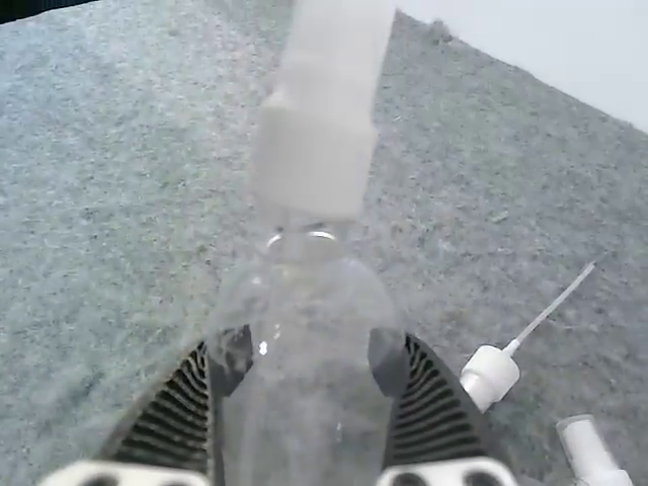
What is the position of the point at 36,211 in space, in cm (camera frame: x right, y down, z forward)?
(-18.0, -2.0, 27.9)

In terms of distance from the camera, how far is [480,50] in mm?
414

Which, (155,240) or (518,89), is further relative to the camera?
(518,89)

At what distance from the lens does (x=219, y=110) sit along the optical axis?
33.8 cm

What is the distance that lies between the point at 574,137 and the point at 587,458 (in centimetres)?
23.9

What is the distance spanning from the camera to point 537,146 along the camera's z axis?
1.099 ft

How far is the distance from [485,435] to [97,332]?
211 mm

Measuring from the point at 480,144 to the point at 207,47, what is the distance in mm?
237

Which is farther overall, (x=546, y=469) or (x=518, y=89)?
(x=518, y=89)

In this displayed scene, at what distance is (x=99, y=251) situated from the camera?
26.3cm

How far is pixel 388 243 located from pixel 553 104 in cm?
20.6

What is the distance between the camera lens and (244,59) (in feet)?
1.234

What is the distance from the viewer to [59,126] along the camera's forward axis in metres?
0.323

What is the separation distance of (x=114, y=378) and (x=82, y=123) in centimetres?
19.7

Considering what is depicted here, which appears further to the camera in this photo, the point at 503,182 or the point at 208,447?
the point at 503,182

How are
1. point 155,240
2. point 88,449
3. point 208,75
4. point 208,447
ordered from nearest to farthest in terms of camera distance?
point 208,447, point 88,449, point 155,240, point 208,75

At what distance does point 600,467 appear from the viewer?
19.1 centimetres

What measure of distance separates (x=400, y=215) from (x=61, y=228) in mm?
204

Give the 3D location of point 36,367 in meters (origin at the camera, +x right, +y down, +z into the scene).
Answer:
(-0.144, 0.060, 0.223)

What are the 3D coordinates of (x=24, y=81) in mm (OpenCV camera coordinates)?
(-238, -125, 351)

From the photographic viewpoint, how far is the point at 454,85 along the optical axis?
375 mm

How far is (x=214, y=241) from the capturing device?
0.883 ft

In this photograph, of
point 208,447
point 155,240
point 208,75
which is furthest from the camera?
point 208,75
